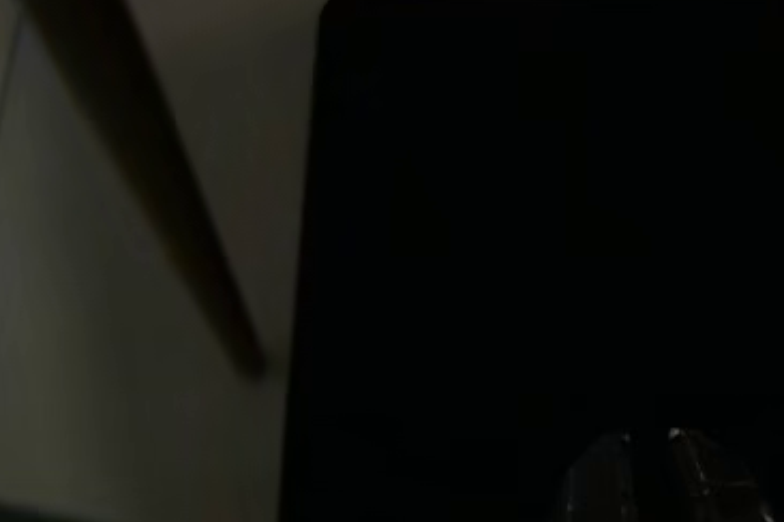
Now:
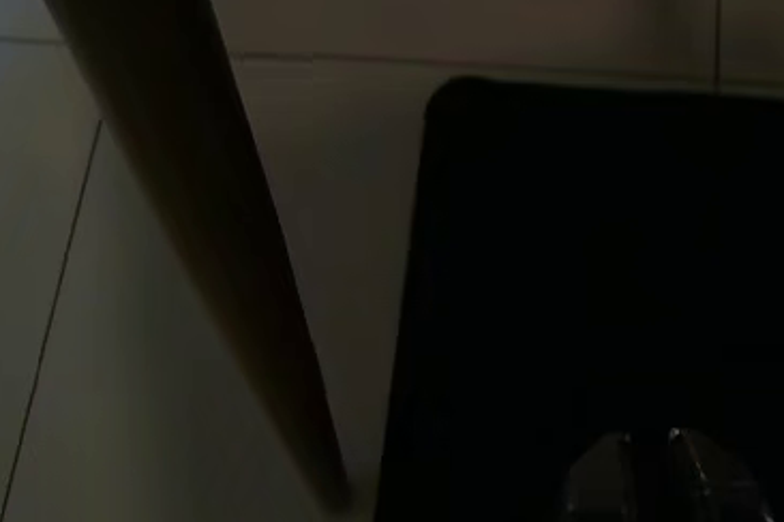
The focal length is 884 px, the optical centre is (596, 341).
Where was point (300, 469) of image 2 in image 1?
[206, 315]
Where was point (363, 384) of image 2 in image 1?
[273, 263]
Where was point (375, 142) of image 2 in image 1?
[276, 51]
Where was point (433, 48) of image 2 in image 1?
out of view
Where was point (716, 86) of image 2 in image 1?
out of view
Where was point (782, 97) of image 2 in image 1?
out of view
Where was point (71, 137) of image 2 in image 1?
out of view
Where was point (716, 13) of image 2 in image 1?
out of view
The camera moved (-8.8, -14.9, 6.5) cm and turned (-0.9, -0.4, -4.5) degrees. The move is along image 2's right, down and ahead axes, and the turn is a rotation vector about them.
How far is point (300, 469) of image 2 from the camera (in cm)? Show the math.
Same point in image 1: (206, 315)
Lens distortion: small
With the camera's turn undone = (206, 315) rotated by (0.9, 0.4, 4.5) degrees = (217, 271)
Disparity in y = 271 - 469 = -198 px
Pixels from centre = 271 - 341 = -70 px
Depth = (focal length * move down - pixels from centre * move ahead) / disparity = (884 * (-14.9) - (-70) * 6.5) / (-198) = (-13171.6 - (-455)) / (-198) = -12716.6 / (-198) = 64.2 cm
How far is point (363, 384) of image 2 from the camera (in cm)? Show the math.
Same point in image 1: (273, 263)
Lens distortion: small
With the camera's turn undone = (273, 263) rotated by (0.9, 0.4, 4.5) degrees = (287, 224)
Disparity in y = 224 - 384 = -160 px
Pixels from centre = 224 - 341 = -117 px
Depth = (focal length * move down - pixels from centre * move ahead) / disparity = (884 * (-14.9) - (-117) * 6.5) / (-160) = (-13171.6 - (-760.5)) / (-160) = -12411.1 / (-160) = 77.6 cm
